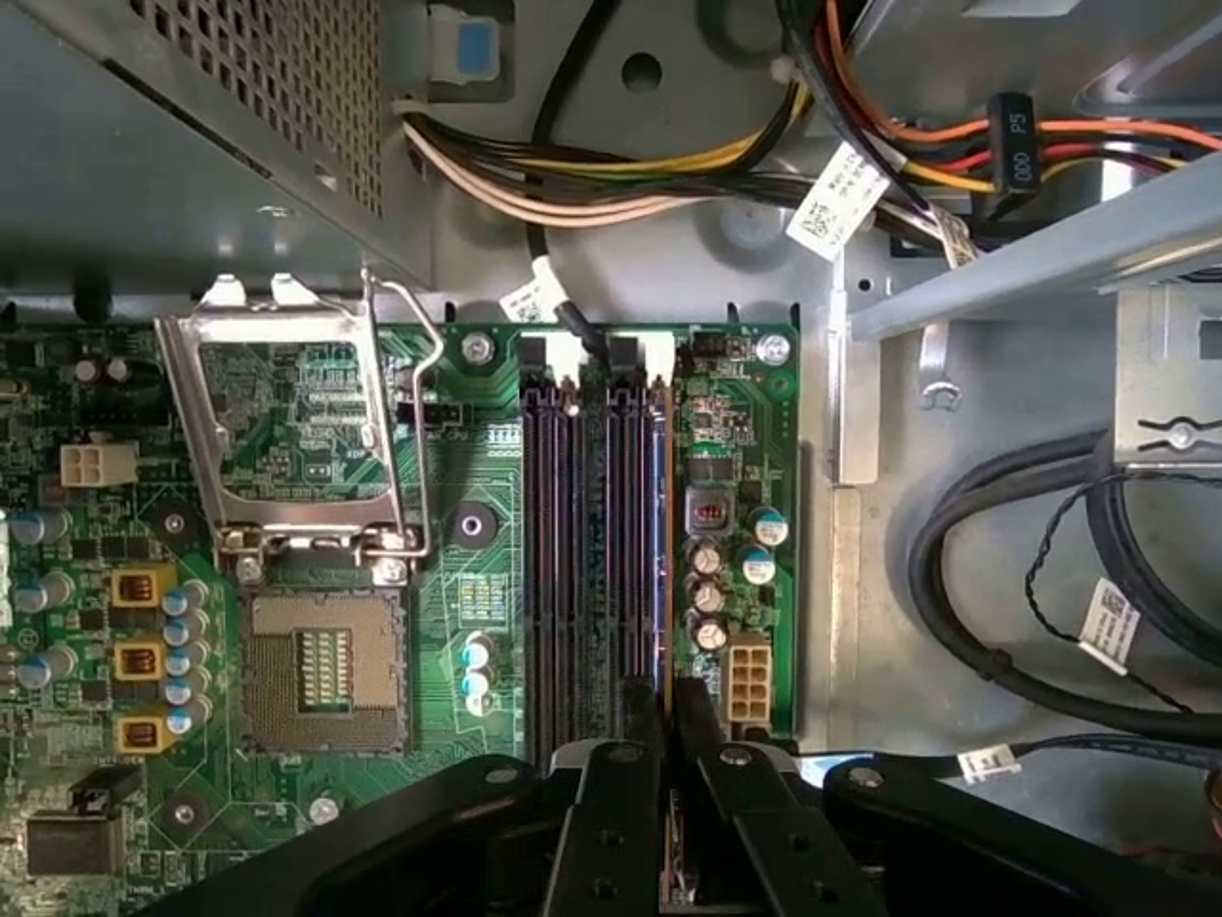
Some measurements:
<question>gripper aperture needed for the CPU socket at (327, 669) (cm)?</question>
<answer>The CPU socket at (327, 669) measures 3.9 cm across.</answer>
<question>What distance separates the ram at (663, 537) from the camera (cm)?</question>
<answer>Along the camera's viewing axis, the ram at (663, 537) is 17.4 cm out.</answer>
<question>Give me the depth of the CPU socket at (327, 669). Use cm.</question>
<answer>The camera is separated from the CPU socket at (327, 669) by 18.8 cm.</answer>
